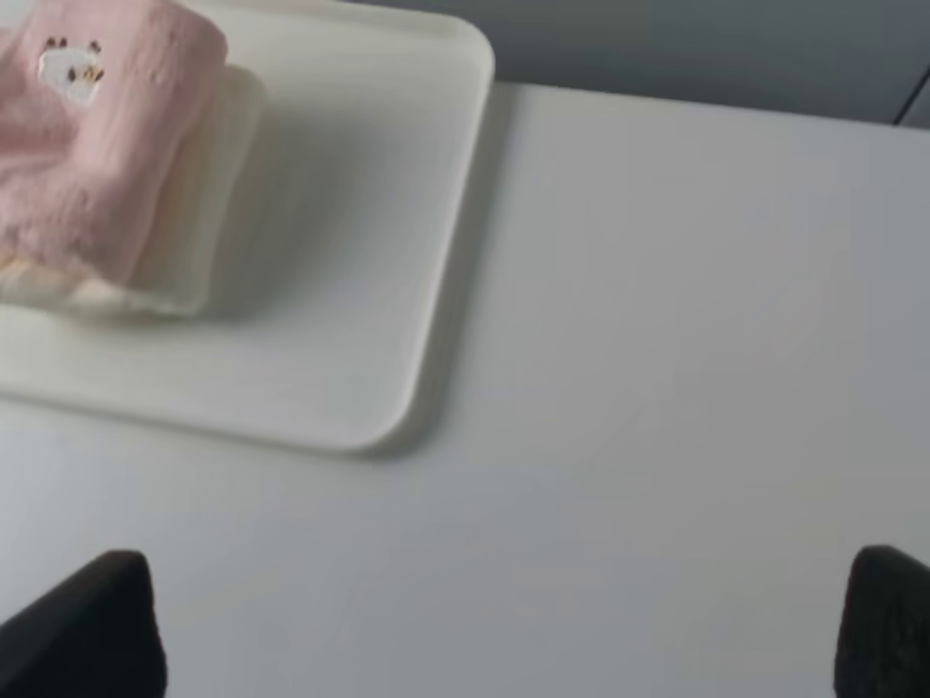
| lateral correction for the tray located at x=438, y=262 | Left. |
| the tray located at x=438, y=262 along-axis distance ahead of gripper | 0.35 m. |
